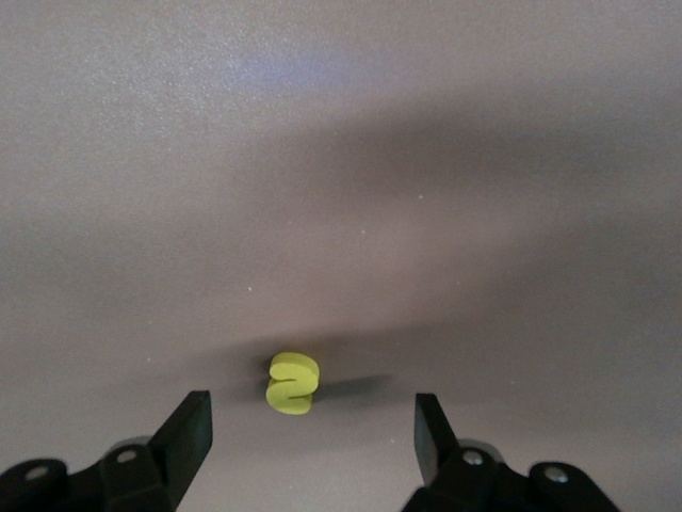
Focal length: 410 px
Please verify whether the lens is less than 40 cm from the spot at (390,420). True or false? True.
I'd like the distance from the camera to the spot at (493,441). 18.0 cm.
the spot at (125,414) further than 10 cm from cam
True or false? True.
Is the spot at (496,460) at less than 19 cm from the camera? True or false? True.
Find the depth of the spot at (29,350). 17.5 cm.
